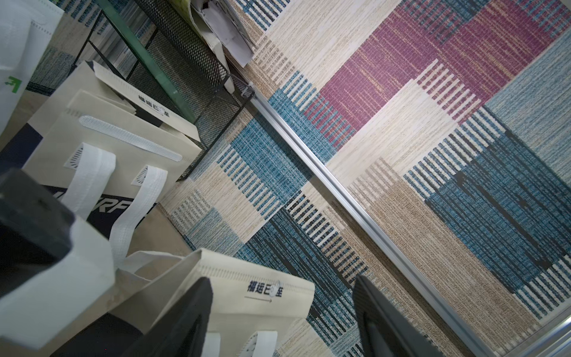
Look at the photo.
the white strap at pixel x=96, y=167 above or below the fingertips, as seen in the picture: above
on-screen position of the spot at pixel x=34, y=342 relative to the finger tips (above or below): below
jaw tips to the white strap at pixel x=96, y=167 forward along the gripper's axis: 9.5 cm
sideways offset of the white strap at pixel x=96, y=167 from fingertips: 16.3 cm to the left
